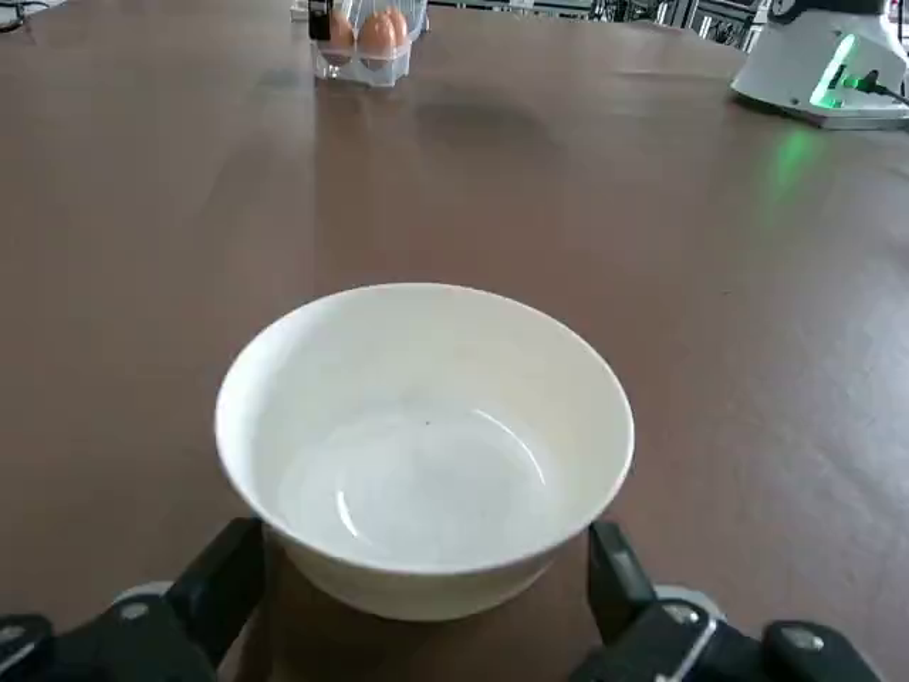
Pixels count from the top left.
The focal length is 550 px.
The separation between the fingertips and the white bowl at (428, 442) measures 0.05 metres.
